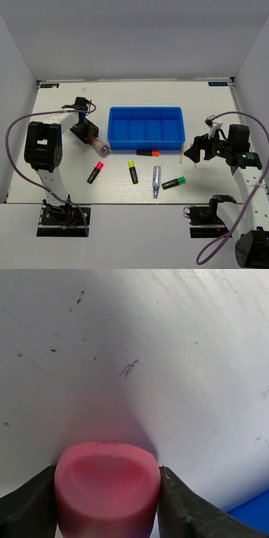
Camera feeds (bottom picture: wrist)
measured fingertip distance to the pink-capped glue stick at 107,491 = 0.029 m.
